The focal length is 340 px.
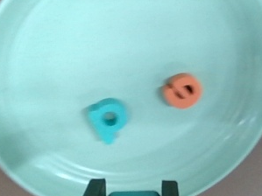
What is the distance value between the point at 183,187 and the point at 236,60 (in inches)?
4.26

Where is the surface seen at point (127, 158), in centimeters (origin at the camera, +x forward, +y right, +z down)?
(26.4, -0.2, 4.6)

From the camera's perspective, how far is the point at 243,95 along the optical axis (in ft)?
0.806

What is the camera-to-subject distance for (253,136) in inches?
9.85

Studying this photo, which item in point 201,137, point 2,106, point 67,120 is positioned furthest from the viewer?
point 201,137

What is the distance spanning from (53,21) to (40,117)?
0.067 meters

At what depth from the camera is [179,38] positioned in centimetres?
22.5

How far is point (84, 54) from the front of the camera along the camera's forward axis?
221 mm

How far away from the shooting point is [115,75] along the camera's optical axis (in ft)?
0.761

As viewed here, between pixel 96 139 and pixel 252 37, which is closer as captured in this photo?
pixel 252 37

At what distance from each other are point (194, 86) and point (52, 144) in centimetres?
10.8

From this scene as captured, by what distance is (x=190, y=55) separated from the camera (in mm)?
232

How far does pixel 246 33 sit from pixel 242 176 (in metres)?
0.138

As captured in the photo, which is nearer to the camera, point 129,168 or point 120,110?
point 120,110

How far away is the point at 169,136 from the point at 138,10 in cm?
10.2

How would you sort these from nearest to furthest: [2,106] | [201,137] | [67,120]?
1. [2,106]
2. [67,120]
3. [201,137]

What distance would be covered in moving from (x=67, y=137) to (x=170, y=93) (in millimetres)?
79

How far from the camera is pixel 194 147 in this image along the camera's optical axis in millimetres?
266

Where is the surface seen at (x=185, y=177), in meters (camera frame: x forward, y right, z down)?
(0.270, 0.043, 0.062)

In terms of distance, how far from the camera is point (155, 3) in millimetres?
212

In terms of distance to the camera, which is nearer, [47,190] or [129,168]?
[47,190]

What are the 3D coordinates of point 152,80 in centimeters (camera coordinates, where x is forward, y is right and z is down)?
(23.8, 1.6, -1.2)

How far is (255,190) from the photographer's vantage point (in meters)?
0.310
